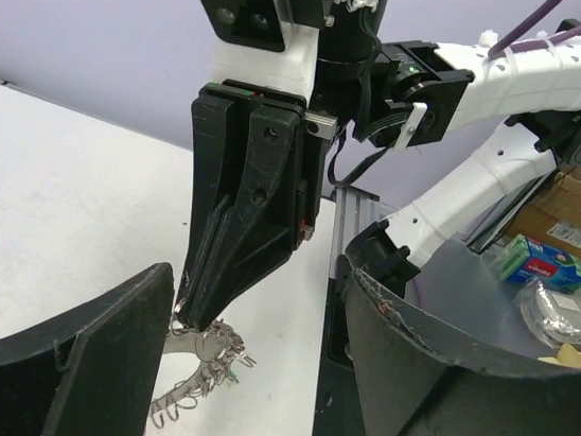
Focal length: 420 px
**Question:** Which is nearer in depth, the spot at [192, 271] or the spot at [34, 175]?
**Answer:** The spot at [192, 271].

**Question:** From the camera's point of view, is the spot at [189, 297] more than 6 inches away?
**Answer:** Yes.

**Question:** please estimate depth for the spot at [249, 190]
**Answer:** About 8.5 inches.

